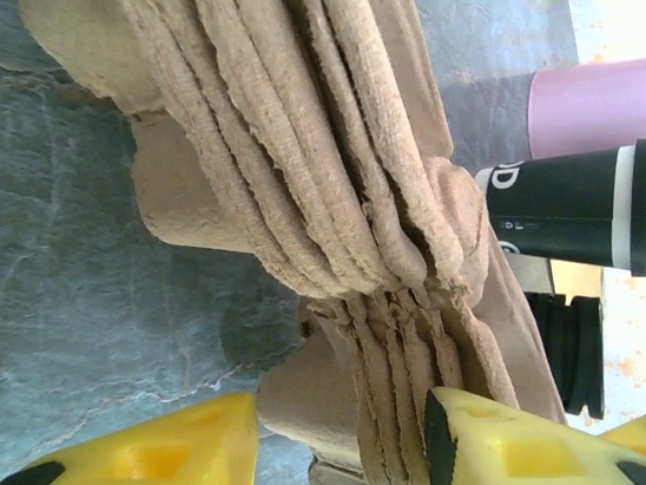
Between the surface at column 246, row 260 and the surface at column 45, row 32, which is at greater depth?
Between the surface at column 246, row 260 and the surface at column 45, row 32, the one lying at greater depth is the surface at column 246, row 260.

distance camera the surface at column 643, row 473
Measure in cm.
From the lens, the surface at column 643, row 473 is about 6 centimeters away.

Answer this for the image: the surface at column 403, row 202 closer to the camera than the surface at column 2, row 58?
Yes.

Estimate depth: the surface at column 404, row 158. Measure in cm.
In camera coordinates, the surface at column 404, row 158 has a depth of 7 centimeters.

How far is the surface at column 335, row 34 from where the picture was taken? Measure in cm.
The camera sees the surface at column 335, row 34 at a depth of 7 centimeters.

For the log: distance between the surface at column 45, row 32 and the surface at column 246, row 260? Measure in cm.
distance from the surface at column 45, row 32 to the surface at column 246, row 260 is roughly 9 centimeters

